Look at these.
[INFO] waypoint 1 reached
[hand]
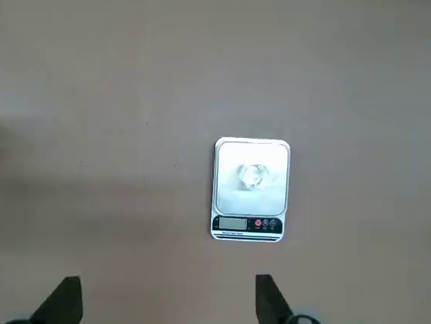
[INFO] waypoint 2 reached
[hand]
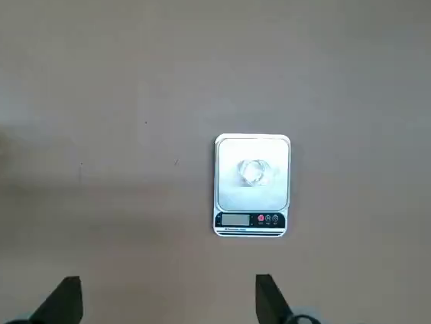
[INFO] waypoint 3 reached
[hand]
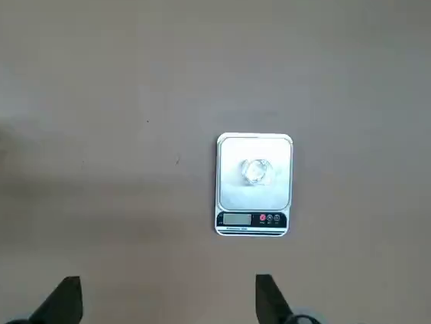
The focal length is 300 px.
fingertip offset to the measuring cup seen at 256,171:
Right: 0.14m, up: 0.01m and forward: 0.41m.
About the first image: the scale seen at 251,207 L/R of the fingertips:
Right.
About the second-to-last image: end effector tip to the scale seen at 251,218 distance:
0.45m.
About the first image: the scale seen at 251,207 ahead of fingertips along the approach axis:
0.41m.
